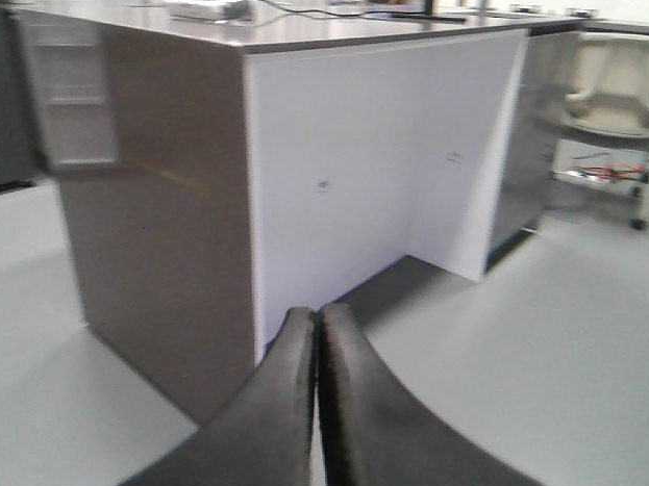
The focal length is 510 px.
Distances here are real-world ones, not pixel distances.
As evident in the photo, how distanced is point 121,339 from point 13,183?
1.591 meters

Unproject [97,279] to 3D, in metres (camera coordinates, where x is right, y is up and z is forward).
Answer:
(-0.623, -0.100, 1.418)

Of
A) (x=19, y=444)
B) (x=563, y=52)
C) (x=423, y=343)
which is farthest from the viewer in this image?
(x=563, y=52)

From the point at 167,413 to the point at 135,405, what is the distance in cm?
9.0

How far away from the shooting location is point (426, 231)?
2037mm

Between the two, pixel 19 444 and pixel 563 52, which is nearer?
pixel 19 444

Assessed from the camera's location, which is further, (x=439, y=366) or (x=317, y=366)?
(x=439, y=366)

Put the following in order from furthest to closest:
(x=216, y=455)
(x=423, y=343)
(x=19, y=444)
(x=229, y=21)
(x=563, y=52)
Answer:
(x=563, y=52), (x=423, y=343), (x=19, y=444), (x=229, y=21), (x=216, y=455)

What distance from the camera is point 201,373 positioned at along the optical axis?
1198 millimetres

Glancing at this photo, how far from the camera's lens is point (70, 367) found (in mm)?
1447

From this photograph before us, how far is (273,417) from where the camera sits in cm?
7.4

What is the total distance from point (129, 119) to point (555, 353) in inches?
53.30

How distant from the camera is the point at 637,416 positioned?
137.3 cm

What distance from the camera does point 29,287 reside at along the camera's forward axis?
179.3cm

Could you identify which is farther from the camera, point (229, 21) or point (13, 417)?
point (13, 417)

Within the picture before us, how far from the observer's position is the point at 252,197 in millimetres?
886

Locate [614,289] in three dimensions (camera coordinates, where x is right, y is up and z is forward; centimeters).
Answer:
(105.8, -17.0, 192.9)

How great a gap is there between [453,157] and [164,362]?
1.192 m

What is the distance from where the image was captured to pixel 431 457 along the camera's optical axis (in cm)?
6.5

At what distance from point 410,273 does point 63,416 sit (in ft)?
4.029

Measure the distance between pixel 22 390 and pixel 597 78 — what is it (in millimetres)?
2543

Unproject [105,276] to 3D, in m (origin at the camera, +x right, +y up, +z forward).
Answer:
(-0.582, -0.088, 1.374)

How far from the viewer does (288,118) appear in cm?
129.1
